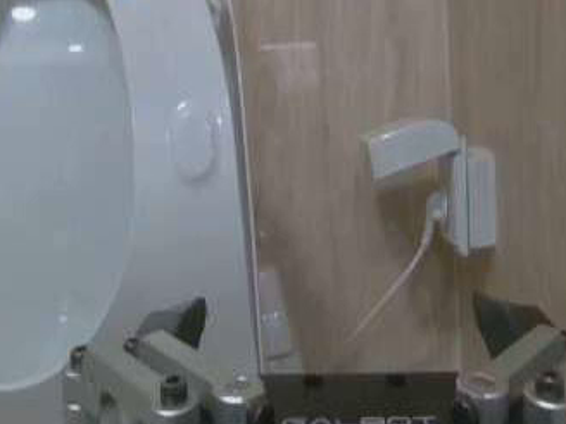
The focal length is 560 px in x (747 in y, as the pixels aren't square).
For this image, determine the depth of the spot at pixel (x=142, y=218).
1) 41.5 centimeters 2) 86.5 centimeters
1
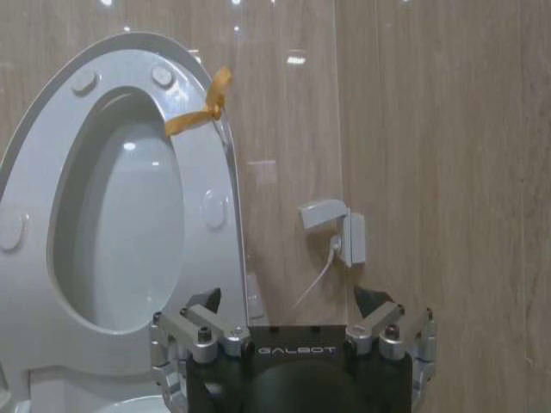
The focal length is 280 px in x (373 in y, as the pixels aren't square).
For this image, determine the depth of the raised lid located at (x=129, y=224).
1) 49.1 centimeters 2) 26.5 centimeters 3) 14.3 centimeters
1
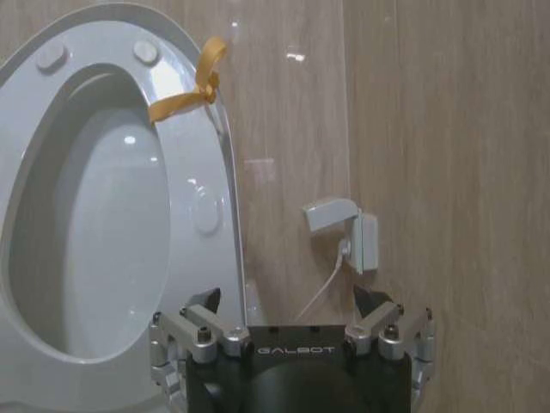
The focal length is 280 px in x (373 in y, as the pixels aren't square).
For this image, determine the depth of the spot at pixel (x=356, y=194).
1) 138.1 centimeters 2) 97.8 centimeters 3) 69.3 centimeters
3
